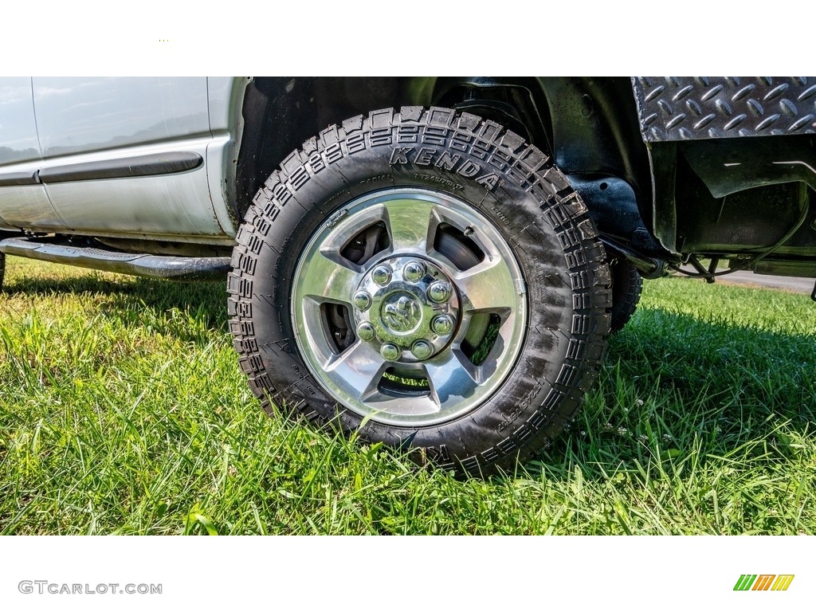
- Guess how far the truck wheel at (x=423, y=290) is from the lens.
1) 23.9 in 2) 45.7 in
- 2) 45.7 in
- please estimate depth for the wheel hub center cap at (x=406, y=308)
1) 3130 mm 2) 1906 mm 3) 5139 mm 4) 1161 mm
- 4) 1161 mm
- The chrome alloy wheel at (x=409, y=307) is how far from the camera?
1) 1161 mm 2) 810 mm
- 1) 1161 mm
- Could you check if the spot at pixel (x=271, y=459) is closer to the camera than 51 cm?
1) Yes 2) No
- 2) No
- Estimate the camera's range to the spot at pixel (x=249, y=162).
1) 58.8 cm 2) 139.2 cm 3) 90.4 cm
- 2) 139.2 cm
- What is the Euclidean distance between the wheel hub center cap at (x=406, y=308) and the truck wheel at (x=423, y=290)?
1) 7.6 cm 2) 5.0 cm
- 2) 5.0 cm
